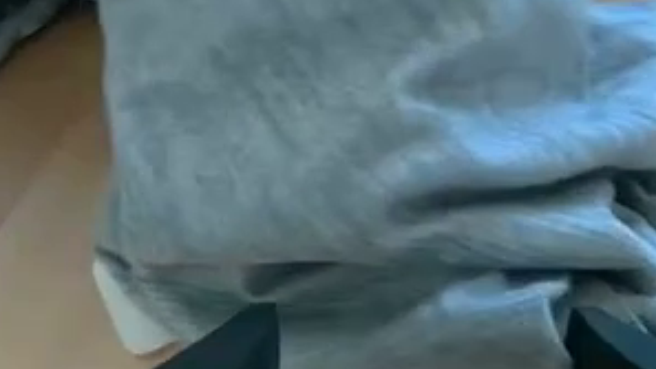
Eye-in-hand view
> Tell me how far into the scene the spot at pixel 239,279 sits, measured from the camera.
5.9 in.
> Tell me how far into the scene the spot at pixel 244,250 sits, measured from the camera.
5.4 in.
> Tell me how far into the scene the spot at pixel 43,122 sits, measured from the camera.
8.8 in.
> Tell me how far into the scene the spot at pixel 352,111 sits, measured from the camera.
5.3 in.
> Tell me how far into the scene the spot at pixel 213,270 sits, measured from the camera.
6.0 in.
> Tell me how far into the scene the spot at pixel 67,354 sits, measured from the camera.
6.7 in.
